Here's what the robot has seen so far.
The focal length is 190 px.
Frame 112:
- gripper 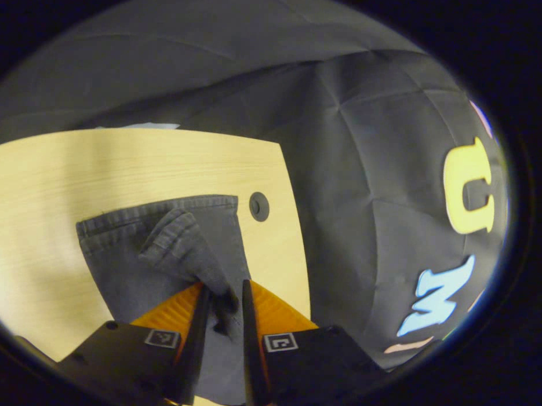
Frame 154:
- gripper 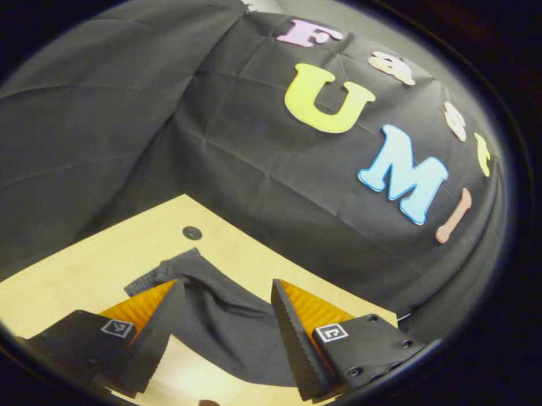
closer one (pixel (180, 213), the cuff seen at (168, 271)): The cuff seen at (168, 271).
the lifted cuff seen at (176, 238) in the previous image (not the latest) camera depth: 14.9 cm.
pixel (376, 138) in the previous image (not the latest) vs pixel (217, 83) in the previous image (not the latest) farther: Pixel (217, 83) in the previous image (not the latest).
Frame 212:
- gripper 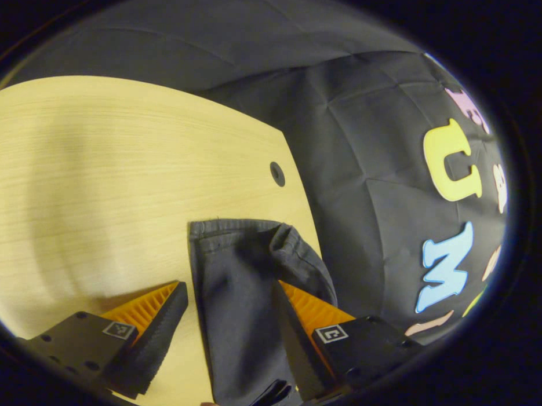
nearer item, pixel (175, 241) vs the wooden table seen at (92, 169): The wooden table seen at (92, 169).
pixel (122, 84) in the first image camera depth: 40.2 cm.
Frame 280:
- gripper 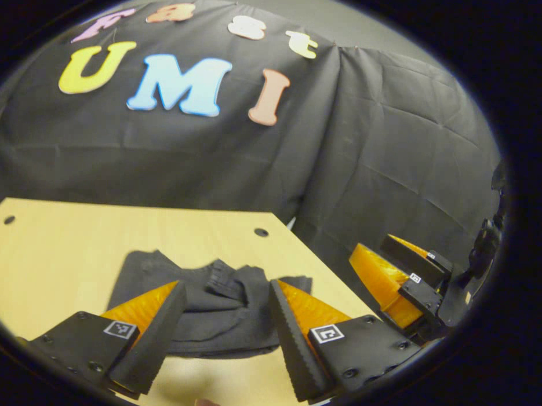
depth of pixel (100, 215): 34.7 cm.
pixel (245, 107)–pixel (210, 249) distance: 56.6 cm.
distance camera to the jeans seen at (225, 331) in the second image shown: 26.7 cm.
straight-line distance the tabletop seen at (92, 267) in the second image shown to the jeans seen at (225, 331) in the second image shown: 30.4 cm.
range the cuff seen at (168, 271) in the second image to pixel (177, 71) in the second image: 112.8 cm.
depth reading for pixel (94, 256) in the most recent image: 23.1 cm.
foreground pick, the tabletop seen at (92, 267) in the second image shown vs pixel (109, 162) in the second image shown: The tabletop seen at (92, 267) in the second image shown.
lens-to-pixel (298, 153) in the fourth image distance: 81.1 cm.
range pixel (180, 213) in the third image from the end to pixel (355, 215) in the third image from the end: 63.0 cm.
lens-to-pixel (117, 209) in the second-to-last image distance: 10.5 cm.
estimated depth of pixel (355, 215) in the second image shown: 66.0 cm.
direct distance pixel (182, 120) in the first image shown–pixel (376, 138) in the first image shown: 115.6 cm.
